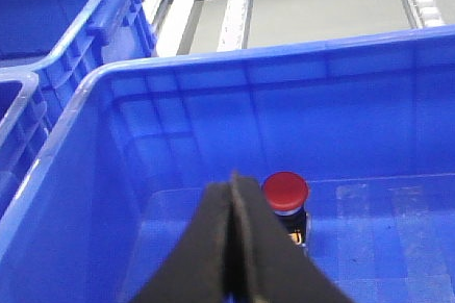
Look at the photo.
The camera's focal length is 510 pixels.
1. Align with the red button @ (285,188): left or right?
right
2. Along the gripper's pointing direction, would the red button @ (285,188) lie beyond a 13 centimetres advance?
yes
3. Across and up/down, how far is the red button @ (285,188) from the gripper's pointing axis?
4.8 centimetres right / 16.3 centimetres down
